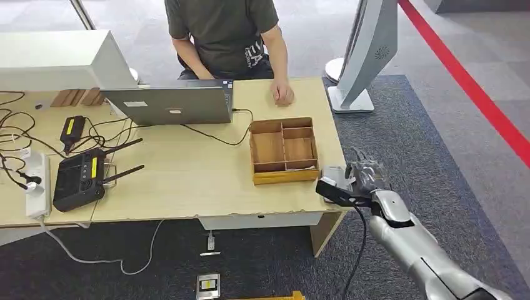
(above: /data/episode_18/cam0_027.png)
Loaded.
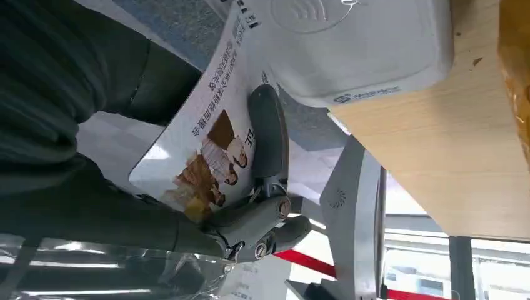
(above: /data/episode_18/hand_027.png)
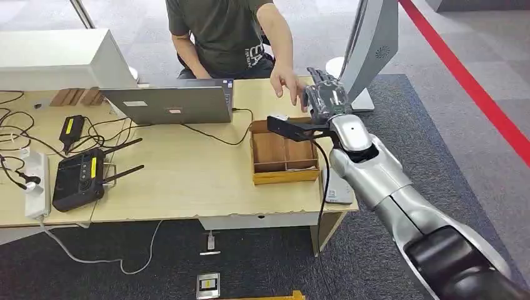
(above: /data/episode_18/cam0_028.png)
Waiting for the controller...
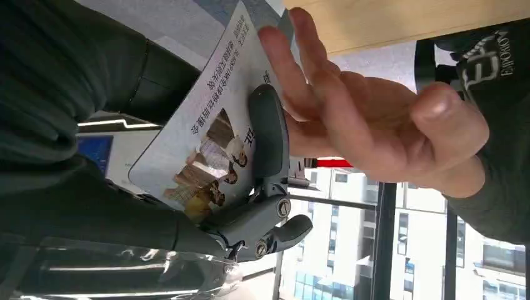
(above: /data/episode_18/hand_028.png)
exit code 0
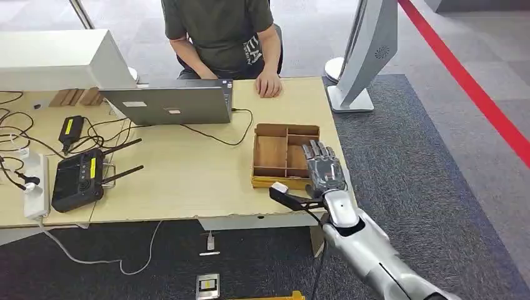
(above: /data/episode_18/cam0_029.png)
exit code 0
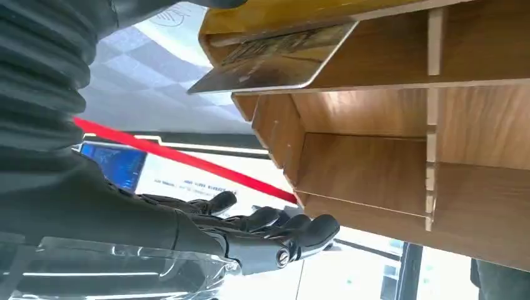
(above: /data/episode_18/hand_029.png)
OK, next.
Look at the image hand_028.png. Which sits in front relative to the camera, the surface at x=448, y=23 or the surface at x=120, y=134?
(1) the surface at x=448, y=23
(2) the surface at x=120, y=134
1

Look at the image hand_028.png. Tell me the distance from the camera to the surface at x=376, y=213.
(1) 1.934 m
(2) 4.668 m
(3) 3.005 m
3

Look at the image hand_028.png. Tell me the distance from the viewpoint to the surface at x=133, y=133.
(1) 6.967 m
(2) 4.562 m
2

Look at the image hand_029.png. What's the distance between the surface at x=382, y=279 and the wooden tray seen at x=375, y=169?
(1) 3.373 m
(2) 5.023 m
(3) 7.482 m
1

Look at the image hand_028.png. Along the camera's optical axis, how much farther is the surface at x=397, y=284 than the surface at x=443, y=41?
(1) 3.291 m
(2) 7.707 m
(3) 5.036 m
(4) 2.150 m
4

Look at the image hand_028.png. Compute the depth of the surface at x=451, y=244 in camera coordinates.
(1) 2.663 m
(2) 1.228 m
1

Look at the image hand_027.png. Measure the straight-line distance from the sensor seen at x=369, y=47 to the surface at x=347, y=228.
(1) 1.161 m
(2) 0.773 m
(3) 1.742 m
1

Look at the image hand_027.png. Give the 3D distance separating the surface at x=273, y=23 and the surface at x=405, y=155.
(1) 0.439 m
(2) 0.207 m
2

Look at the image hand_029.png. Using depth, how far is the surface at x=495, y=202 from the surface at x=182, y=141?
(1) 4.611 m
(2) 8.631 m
1

